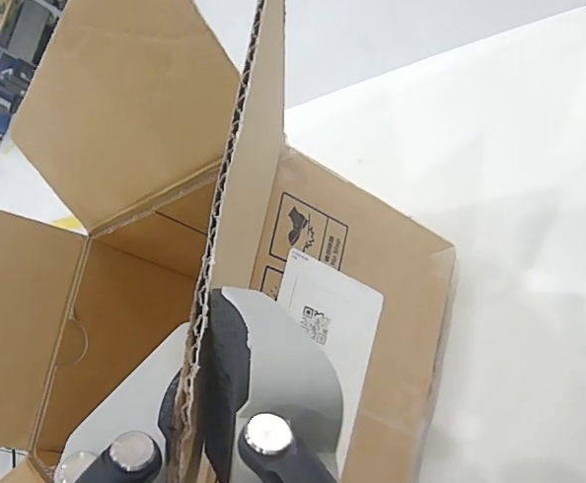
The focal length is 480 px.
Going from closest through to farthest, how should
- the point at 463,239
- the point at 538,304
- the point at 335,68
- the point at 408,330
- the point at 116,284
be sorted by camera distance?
the point at 408,330
the point at 538,304
the point at 463,239
the point at 116,284
the point at 335,68

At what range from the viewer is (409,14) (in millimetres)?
1455

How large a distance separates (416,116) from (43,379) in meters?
0.398

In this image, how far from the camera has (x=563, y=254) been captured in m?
0.308

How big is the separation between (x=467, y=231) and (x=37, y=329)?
1.193ft

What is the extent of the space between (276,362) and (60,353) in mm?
378

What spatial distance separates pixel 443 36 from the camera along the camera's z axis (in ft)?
4.377

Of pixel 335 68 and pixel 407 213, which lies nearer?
pixel 407 213

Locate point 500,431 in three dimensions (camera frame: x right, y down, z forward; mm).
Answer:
(122, 112, 285)

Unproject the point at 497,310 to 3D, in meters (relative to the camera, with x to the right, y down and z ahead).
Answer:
(0.126, 0.045, 0.319)

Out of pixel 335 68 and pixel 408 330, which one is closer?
pixel 408 330

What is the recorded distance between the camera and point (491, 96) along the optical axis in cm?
39.0

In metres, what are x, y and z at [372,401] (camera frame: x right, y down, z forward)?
(0.039, 0.082, 0.241)

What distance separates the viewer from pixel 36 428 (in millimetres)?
369

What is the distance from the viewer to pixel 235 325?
0.345 ft

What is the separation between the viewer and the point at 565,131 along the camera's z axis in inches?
13.39

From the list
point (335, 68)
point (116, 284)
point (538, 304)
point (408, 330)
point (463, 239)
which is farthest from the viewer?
point (335, 68)

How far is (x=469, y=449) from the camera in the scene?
29.2cm

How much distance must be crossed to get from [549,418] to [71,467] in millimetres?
276

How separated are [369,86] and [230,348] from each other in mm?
433

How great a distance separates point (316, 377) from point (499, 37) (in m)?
0.387

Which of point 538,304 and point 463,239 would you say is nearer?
point 538,304

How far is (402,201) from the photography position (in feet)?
1.344
